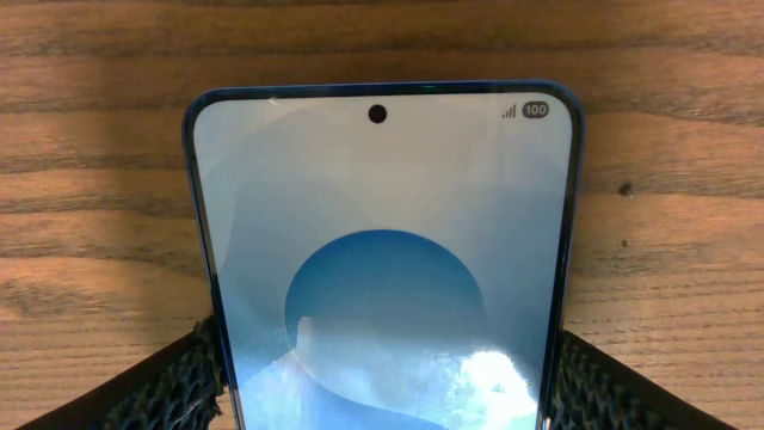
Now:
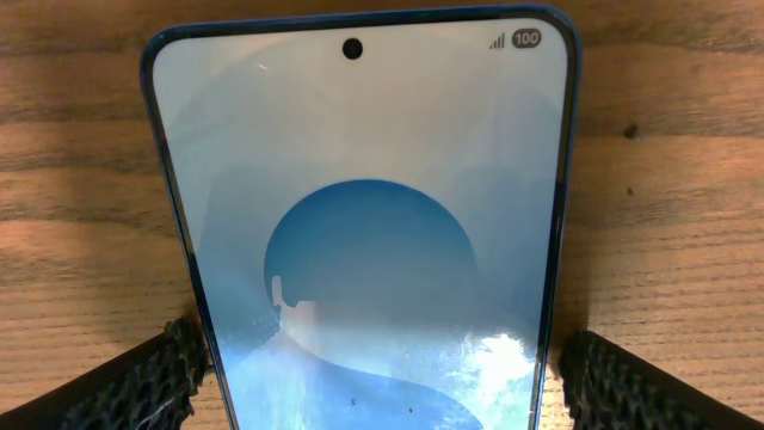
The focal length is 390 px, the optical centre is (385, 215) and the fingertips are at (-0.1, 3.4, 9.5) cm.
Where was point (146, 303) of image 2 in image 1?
[164, 337]
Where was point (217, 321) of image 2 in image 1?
[234, 340]
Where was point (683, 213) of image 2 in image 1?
[674, 264]
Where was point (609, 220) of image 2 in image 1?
[605, 269]
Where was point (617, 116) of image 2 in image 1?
[612, 176]
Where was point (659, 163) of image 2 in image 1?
[651, 218]
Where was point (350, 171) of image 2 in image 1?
[369, 222]
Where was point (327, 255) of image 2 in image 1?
[340, 296]
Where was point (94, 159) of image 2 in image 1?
[127, 203]
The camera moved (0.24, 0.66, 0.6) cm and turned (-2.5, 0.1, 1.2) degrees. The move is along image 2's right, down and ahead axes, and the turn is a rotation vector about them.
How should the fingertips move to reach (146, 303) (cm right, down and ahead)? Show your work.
Same point in image 1: (164, 337)
Lens distortion: small
Without the rotation = (164, 337) rotated by (2.5, -0.1, -1.2) degrees = (168, 323)
Parallax in x = 168 − 146 = 22 px
Pixels from centre = 168 − 385 = -217 px
Depth = (focal length × move right − pixels from centre × move ahead) ÷ parallax = (390 × 0.24 − (-217) × 0.6) ÷ 22 = (93.6 − (-130.2)) ÷ 22 = 223.8 ÷ 22 = 10.2 cm
Right of the camera = (x − centre x) × depth ÷ focal length = (146 − 385) × 10.2 ÷ 390 = -6.3 cm
Down from the camera = (y − centre y) × depth ÷ focal length = (303 − 215) × 10.2 ÷ 390 = 2.3 cm
Offset = (right, down, depth) − fingertips = (-6.3, 2.3, 10.2) − (-0.1, 3.4, 9.5) = (-6.2, -1.1, 0.7) cm
Would the fingertips close on that exact spot? no
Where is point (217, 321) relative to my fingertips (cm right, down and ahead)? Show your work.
Same point in image 1: (234, 340)
Lens distortion: small
Without the rotation = (234, 340) rotated by (2.5, -0.1, -1.2) degrees = (238, 325)
Parallax in x = 238 − 217 = 21 px
Pixels from centre = 238 − 385 = -147 px
Depth = (focal length × move right − pixels from centre × move ahead) ÷ parallax = (390 × 0.24 − (-147) × 0.6) ÷ 21 = (93.6 − (-88.2)) ÷ 21 = 181.8 ÷ 21 = 8.7 cm
Right of the camera = (x − centre x) × depth ÷ focal length = (217 − 385) × 8.7 ÷ 390 = -3.7 cm
Down from the camera = (y − centre y) × depth ÷ focal length = (321 − 215) × 8.7 ÷ 390 = 2.4 cm
Offset = (right, down, depth) − fingertips = (-3.7, 2.4, 8.7) − (-0.1, 3.4, 9.5) = (-3.6, -1.0, -0.8) cm
Would the fingertips close on that exact spot? maybe
